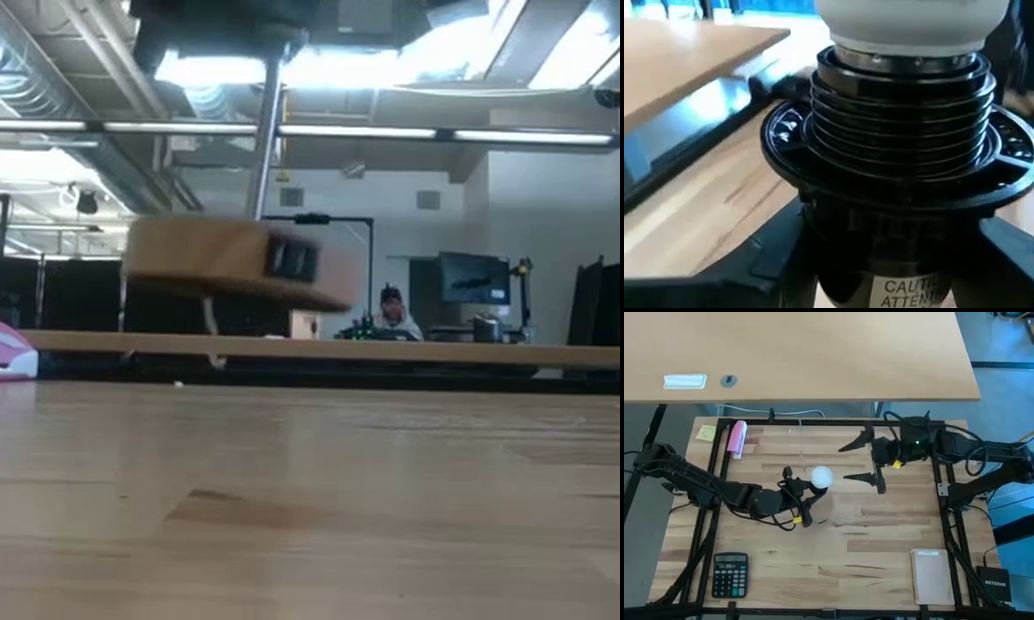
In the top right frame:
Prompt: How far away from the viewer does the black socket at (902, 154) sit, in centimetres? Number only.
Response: 7.3

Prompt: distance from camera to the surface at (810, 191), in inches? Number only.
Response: 2.9

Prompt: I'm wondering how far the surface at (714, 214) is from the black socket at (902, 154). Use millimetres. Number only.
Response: 446

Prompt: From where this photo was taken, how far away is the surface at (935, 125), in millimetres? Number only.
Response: 72

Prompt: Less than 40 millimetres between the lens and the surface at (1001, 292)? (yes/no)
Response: no

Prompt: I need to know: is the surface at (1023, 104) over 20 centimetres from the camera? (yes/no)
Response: yes

